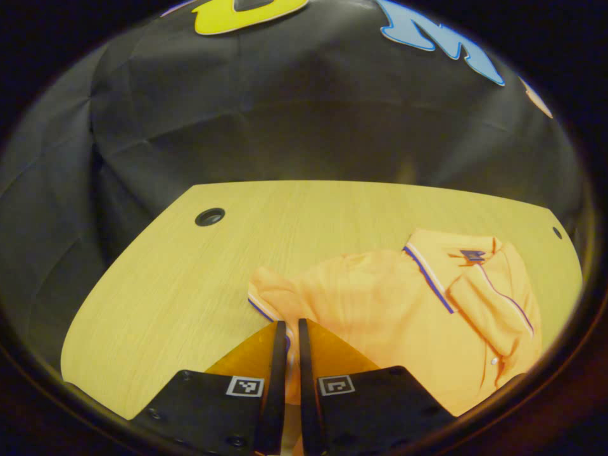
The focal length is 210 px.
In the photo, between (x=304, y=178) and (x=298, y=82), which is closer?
(x=298, y=82)

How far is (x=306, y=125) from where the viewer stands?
1.133 ft

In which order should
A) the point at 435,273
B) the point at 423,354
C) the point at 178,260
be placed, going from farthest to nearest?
the point at 178,260, the point at 435,273, the point at 423,354

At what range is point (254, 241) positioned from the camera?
25.8cm

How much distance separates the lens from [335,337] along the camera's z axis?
0.10 metres

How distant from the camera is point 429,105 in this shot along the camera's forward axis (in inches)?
10.38

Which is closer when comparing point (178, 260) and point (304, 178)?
point (178, 260)

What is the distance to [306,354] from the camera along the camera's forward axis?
8.6cm

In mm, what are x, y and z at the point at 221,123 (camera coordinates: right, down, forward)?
(-172, -260, 358)

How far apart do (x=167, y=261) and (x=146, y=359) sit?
0.16m

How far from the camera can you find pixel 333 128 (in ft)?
1.12

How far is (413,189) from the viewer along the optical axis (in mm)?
358

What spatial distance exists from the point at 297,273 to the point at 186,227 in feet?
0.71

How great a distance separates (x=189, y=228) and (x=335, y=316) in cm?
27.0

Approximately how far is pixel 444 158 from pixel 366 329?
0.40m

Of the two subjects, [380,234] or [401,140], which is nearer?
[380,234]

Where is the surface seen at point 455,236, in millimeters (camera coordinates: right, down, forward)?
(208, 11, 220)

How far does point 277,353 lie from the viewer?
0.283 ft

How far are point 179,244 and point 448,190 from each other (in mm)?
527

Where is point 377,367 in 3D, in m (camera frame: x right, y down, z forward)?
(0.036, 0.074, 0.069)

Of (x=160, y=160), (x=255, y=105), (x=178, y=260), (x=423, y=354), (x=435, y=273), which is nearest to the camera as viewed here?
(x=423, y=354)

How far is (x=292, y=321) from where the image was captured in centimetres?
14.0

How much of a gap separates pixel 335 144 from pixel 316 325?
0.36m
